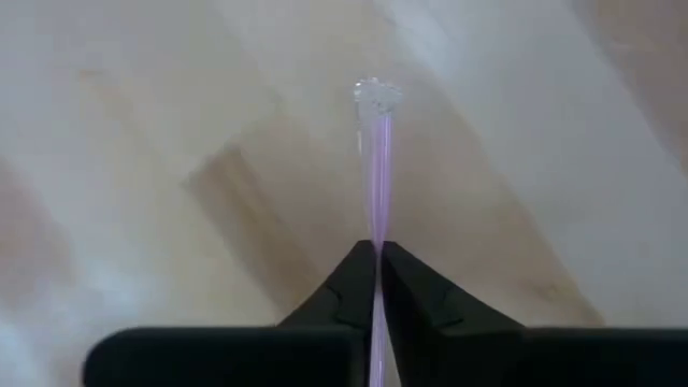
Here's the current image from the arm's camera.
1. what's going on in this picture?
black gripper jaws are holding a thin, see-through purple stick with a clear, whitish tip over a blurry, wood-look surface.
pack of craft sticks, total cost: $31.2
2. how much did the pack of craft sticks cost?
$31.2
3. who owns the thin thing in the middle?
i can't tell who owns it from a photo.
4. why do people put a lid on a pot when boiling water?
it keeps the heat in so the water boils faster.
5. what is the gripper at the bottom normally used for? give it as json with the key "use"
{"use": "grabbing and holding objects"}
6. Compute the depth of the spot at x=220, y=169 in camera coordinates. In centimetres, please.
12
